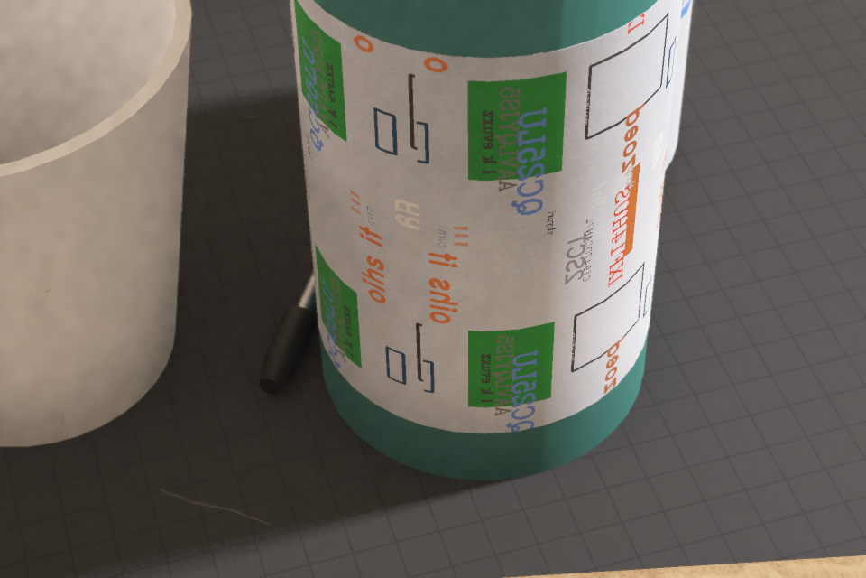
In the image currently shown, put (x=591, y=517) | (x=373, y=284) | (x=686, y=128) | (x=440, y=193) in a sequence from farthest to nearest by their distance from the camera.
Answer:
(x=686, y=128), (x=591, y=517), (x=373, y=284), (x=440, y=193)

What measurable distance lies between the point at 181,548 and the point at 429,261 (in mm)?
81

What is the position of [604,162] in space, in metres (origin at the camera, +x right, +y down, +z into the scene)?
(0.030, -0.022, 0.318)

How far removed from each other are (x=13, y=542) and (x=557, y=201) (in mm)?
131

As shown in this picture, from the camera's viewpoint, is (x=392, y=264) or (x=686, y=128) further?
(x=686, y=128)

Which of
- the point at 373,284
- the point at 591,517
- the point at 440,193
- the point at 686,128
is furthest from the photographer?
the point at 686,128

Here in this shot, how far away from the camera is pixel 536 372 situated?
1.148 feet

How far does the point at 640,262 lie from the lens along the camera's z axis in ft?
1.146

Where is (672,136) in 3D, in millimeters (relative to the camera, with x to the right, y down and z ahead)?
(55, -35, 422)

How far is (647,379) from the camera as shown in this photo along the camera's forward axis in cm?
39.0

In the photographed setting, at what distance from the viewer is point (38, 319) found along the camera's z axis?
34.6 centimetres

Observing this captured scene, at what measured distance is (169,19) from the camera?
1.154 ft

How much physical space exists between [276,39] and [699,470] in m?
0.170

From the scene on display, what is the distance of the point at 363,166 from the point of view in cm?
32.0

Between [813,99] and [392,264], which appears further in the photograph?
[813,99]

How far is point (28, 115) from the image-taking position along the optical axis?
0.396m

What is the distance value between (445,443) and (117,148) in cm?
9.0

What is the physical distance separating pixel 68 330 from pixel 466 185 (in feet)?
0.292

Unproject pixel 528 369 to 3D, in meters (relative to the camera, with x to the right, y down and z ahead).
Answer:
(0.018, 0.015, 0.349)

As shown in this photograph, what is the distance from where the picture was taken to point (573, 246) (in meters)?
0.329

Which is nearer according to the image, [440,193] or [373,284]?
[440,193]

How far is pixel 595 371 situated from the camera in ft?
1.177

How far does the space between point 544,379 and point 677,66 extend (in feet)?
0.299
